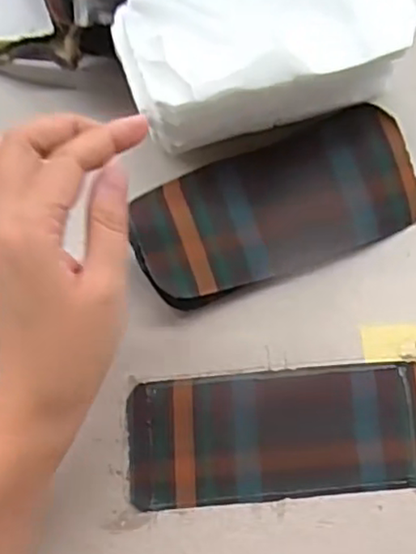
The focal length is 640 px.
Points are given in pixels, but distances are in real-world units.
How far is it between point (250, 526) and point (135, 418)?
0.087 meters

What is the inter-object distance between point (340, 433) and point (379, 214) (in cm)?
13.4

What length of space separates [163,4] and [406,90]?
15.6 cm

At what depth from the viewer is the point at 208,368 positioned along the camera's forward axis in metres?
0.363

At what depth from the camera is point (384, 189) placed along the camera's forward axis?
15.27 inches

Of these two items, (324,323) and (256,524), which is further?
(324,323)

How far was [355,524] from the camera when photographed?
0.318 m

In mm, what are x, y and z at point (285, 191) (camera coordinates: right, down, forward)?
(47, -49, 393)

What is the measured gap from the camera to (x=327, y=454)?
33.4cm

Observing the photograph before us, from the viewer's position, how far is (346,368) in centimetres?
35.4

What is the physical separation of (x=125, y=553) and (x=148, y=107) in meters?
0.233

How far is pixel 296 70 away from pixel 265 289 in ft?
0.380

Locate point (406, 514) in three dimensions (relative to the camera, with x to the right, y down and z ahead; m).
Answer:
(0.105, 0.125, 0.318)

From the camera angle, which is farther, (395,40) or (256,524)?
(395,40)

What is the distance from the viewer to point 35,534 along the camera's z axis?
11.94 inches

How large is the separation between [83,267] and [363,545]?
19.7 centimetres

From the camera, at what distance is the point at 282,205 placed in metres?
0.391

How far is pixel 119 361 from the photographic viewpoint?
364 mm

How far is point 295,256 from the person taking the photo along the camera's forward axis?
383mm

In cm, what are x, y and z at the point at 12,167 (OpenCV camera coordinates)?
(-8.7, -4.7, 31.1)
